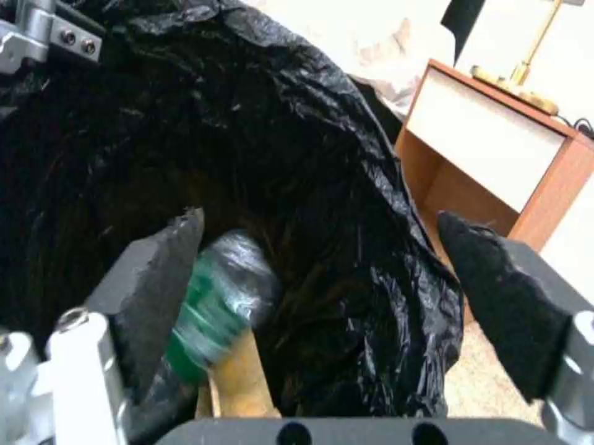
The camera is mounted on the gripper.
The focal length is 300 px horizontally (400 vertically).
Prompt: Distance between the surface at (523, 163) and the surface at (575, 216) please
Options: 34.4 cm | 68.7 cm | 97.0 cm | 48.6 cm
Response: 34.4 cm

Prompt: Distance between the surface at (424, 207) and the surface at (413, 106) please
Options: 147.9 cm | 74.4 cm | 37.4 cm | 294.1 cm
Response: 37.4 cm

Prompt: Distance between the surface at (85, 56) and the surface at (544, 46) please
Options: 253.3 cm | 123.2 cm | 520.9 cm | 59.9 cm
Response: 123.2 cm

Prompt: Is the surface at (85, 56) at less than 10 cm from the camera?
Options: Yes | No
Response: No

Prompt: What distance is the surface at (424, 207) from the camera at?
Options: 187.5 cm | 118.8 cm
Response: 118.8 cm

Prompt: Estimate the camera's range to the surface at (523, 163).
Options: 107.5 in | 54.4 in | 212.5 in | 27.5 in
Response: 27.5 in

